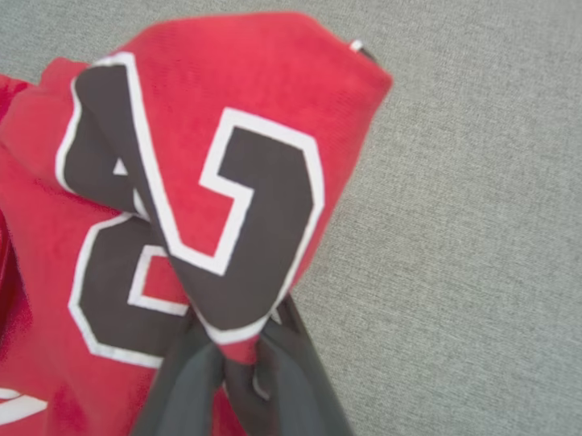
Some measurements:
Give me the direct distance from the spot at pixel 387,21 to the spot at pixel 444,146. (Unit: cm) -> About 8.5cm apart.
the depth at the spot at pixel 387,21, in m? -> It's roughly 0.243m from the lens.
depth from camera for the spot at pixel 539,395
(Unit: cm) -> I'd say 18.4cm.
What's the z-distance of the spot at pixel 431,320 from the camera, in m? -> Maybe 0.189m.
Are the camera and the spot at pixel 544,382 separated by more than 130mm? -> yes
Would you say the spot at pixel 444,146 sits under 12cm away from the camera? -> no
